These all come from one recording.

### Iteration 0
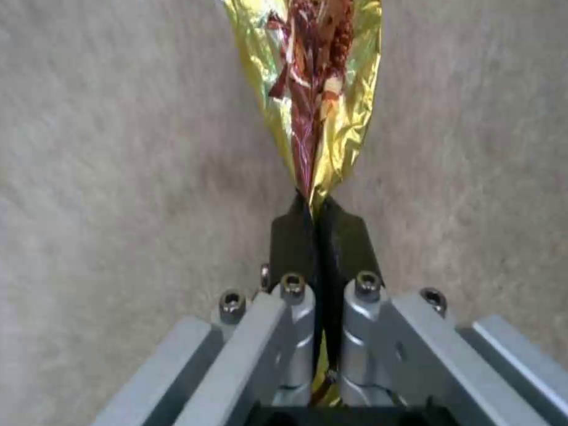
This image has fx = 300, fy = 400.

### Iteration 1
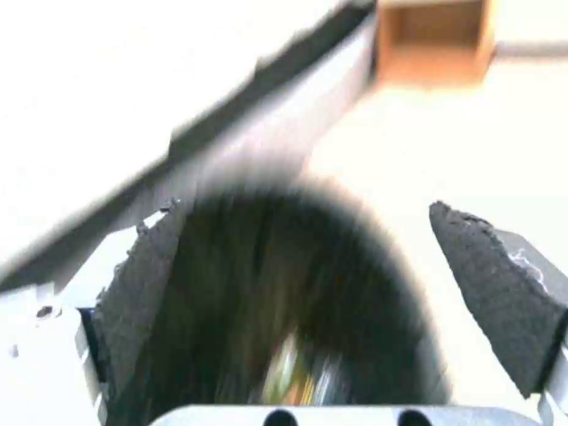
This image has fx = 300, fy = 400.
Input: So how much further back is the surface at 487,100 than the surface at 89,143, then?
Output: Just about 57.6 centimetres.
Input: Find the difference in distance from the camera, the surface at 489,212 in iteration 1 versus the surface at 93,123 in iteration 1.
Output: Around 23.0 centimetres deeper.
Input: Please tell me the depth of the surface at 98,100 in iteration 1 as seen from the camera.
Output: About 48.3 centimetres.
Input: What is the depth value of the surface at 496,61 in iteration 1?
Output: I'd estimate 124.9 centimetres.
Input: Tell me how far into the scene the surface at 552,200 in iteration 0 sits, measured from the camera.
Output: Its depth is about 17.9 centimetres.
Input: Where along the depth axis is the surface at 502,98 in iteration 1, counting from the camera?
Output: Approximately 104.1 centimetres.
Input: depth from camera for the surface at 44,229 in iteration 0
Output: About 14.6 centimetres.
